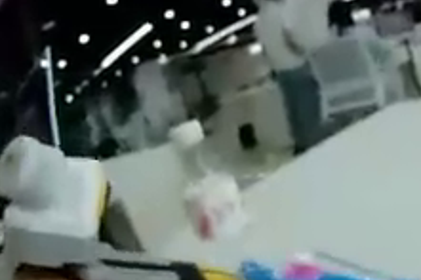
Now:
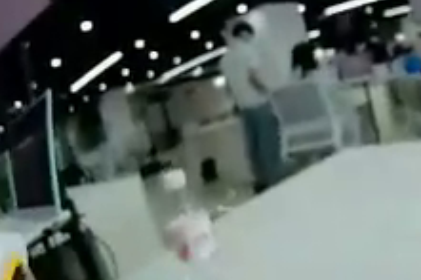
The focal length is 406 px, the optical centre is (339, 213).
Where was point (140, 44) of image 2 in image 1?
[169, 15]
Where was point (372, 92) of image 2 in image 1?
[413, 50]
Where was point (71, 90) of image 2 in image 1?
[103, 65]
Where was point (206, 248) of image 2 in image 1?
[234, 221]
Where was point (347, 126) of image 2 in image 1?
[389, 85]
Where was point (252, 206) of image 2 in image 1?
[290, 170]
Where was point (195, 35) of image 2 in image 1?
[226, 2]
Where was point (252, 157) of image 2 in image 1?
[291, 120]
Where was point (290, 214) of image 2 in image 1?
[338, 176]
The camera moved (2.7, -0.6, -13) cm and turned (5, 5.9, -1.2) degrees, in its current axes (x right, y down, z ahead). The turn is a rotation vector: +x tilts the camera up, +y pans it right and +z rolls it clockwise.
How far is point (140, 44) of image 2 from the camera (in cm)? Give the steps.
Same point in image 1: (169, 15)
Lens distortion: too large to triangulate
Estimated depth ≈ 476.7 cm
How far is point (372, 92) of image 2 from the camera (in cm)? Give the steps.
Same point in image 1: (413, 50)
Lens distortion: too large to triangulate
Estimated depth ≈ 374.2 cm
